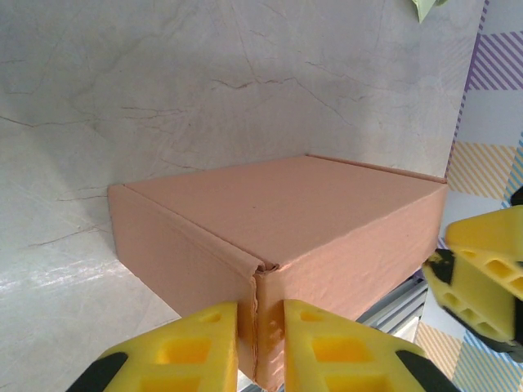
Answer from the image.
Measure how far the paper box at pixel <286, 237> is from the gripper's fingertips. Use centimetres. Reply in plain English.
Straight-line range from the fingertips to the paper box at pixel <286, 237>: 2.6 centimeters.

